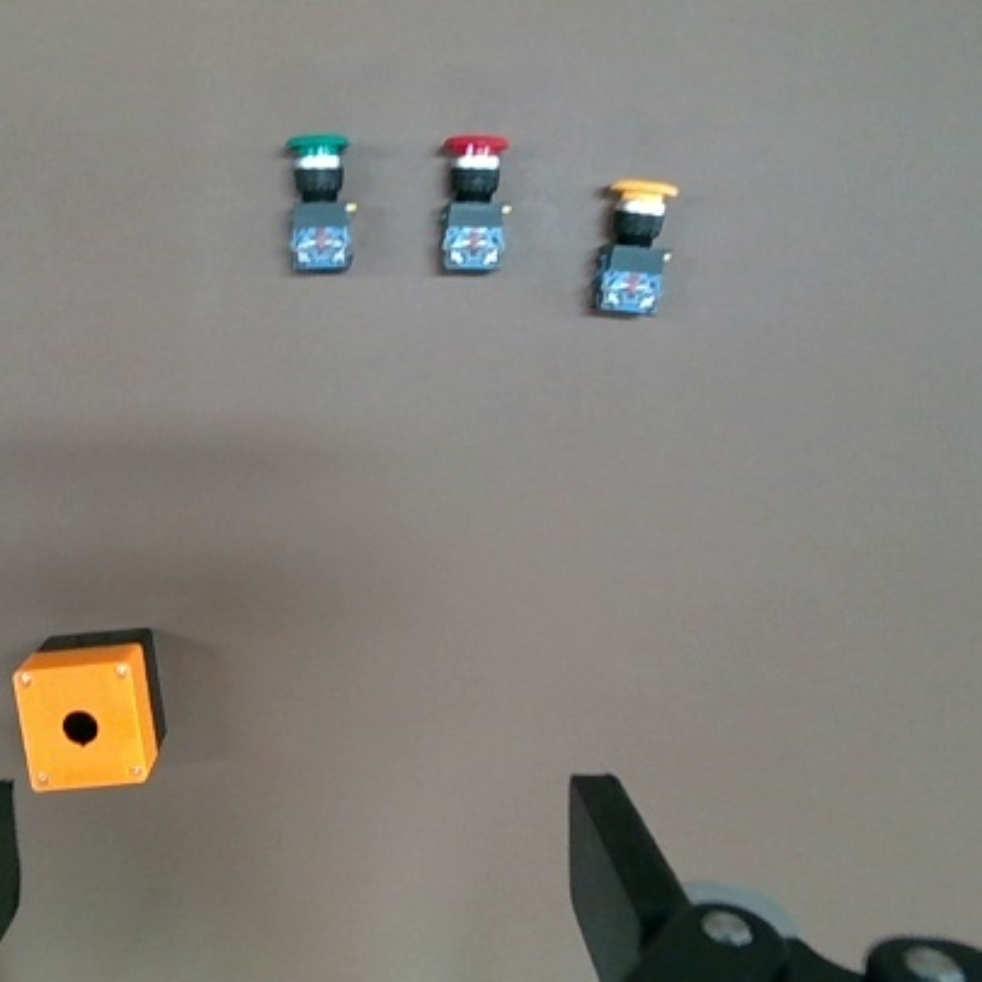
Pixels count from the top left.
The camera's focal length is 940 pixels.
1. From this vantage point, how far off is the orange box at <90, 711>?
Approximately 0.560 m.
